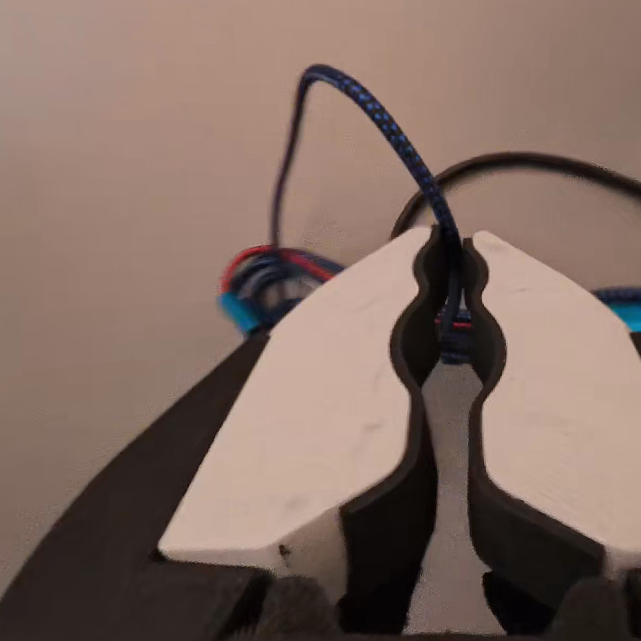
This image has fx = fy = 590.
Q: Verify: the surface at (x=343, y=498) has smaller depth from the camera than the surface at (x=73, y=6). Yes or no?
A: yes
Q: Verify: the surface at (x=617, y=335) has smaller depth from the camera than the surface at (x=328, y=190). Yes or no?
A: yes
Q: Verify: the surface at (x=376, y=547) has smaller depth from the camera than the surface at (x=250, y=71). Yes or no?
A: yes
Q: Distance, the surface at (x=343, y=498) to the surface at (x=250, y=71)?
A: 0.214 m
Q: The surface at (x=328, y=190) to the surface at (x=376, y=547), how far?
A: 0.184 m
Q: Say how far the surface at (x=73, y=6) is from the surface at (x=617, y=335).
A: 0.268 m
